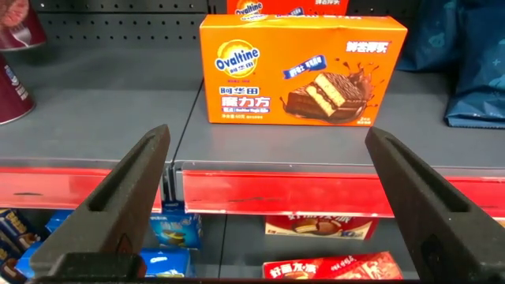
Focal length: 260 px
<question>Tell me the width of the orange box at column 298, row 68 in the real world.</question>
<answer>105 mm</answer>
<question>What is the longest measurement of the orange box at column 298, row 68?</question>
<answer>176 mm</answer>
<question>Please compare the grey shelf board at column 253, row 248 and the orange box at column 298, row 68 and say which is nearer to the camera.</question>
<answer>the orange box</answer>
<question>Measure the straight-line distance from the orange box at column 298, row 68 to the grey shelf board at column 253, row 248.</question>
<answer>510 mm</answer>
<question>Say the depth of the small can at column 16, row 228.</question>
<answer>537 mm</answer>
